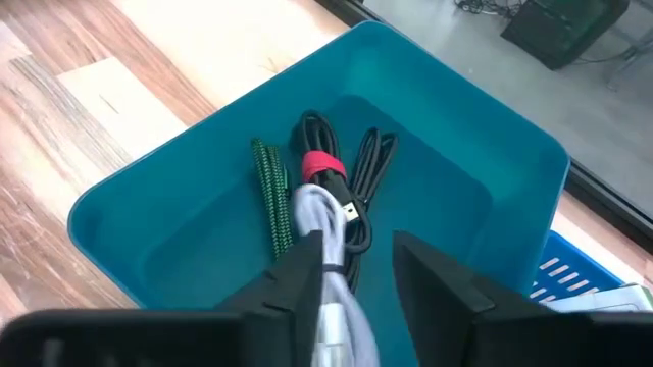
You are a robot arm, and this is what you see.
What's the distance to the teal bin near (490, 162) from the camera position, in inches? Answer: 10.9 inches
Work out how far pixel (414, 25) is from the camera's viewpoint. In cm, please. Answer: 216.3 centimetres
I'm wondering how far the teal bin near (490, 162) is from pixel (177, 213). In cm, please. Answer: 24.2 centimetres
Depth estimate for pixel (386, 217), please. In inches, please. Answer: 9.8 inches
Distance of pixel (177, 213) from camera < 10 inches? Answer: Yes
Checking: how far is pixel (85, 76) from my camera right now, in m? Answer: 0.242 metres
